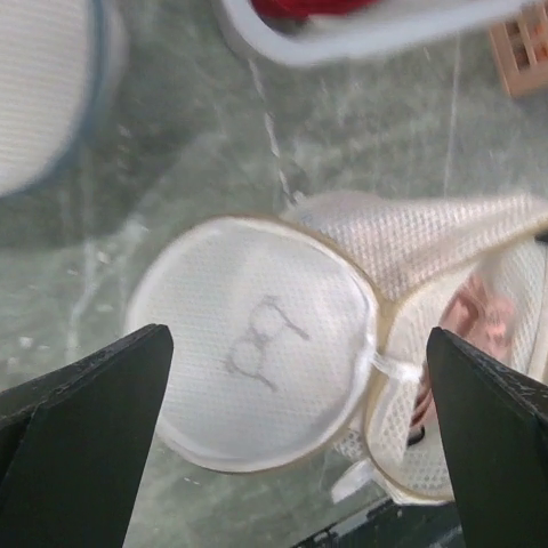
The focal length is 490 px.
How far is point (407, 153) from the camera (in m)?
0.415
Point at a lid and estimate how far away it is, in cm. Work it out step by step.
Location: (258, 331)
Edge pixels: (222, 218), (293, 461)
Size in the image = √((293 - 222)² + (461 - 218)²) = 253 px
True size ≈ 14.3 cm
Distance = focal length × true size / size in the image = 490 × 14.3 / 253 = 27.7 cm
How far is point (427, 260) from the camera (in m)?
0.293
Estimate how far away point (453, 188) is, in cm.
43.8
